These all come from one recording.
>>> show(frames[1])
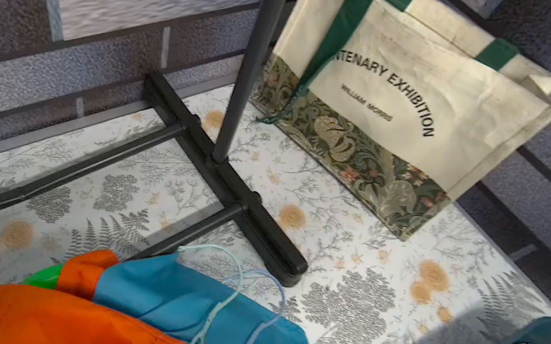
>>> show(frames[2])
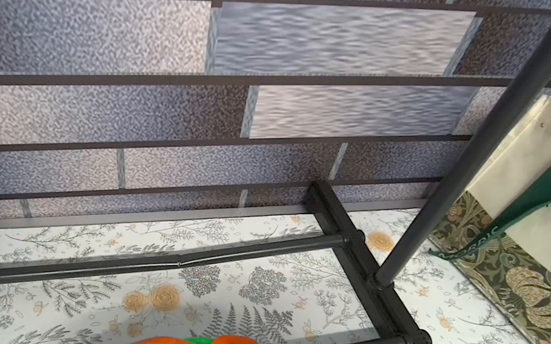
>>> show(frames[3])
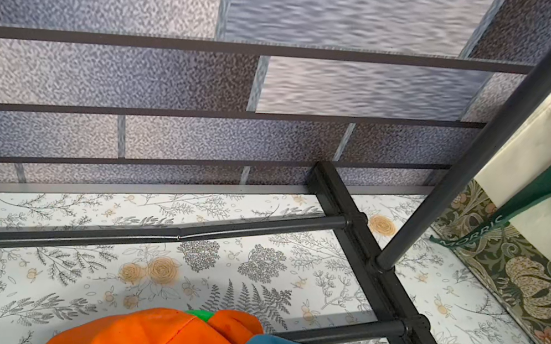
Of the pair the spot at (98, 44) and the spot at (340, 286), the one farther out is the spot at (340, 286).
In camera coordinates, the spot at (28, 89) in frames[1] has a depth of 47.8 centimeters.
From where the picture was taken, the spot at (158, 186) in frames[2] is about 57.2 centimeters away.
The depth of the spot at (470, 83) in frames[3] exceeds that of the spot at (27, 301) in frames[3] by 29.2 centimeters.
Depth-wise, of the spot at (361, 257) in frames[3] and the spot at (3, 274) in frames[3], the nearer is the spot at (3, 274) in frames[3].
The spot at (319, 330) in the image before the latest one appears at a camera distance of 49.7 centimeters.
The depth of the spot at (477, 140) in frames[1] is 54.7 centimeters.
